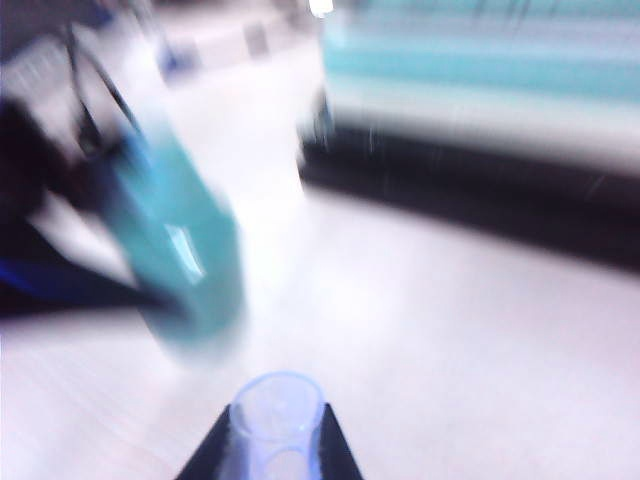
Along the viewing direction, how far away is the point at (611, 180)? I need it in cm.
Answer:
Around 22.1 centimeters
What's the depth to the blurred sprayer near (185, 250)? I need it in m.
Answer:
Around 0.168 meters
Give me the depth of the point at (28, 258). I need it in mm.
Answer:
Around 158 millimeters
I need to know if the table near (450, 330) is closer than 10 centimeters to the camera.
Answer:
Nope
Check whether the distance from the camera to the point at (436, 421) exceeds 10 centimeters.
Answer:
Yep
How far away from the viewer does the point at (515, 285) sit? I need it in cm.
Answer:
Around 25.0 centimeters
